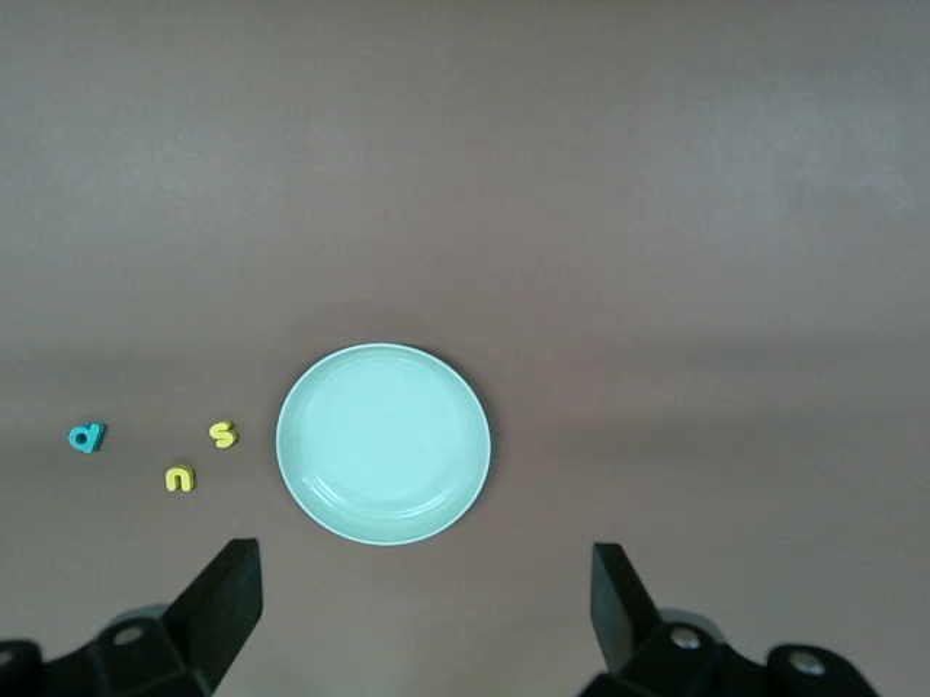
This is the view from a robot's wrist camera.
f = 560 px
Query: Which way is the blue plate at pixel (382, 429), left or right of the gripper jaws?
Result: left
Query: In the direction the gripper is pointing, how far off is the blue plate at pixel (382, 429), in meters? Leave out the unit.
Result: 0.371
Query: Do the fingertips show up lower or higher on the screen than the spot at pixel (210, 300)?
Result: lower
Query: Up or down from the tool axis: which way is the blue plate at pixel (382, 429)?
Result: down
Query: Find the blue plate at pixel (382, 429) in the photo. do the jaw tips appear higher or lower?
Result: lower
